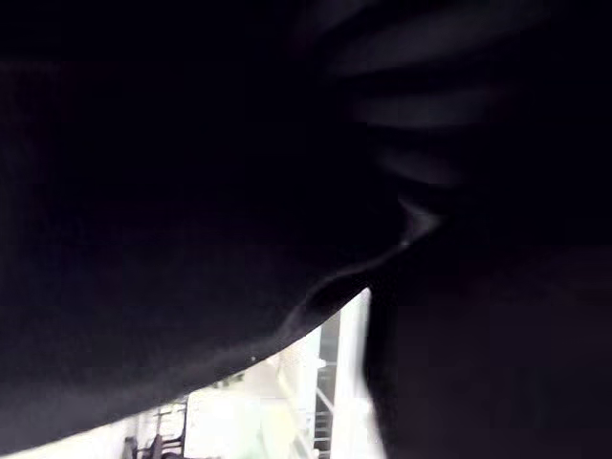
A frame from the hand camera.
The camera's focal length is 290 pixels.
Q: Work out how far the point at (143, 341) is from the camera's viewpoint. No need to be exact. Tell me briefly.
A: The point at (143, 341) sits about 7 centimetres away.
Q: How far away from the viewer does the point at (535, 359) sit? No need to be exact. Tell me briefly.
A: Roughly 5 centimetres.
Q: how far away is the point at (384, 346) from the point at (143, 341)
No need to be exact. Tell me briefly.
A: That's roughly 6 centimetres.
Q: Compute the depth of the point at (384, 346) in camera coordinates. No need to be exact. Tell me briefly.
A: Somewhere near 7 centimetres.
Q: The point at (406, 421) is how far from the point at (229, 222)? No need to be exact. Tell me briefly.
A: The distance is about 6 centimetres.
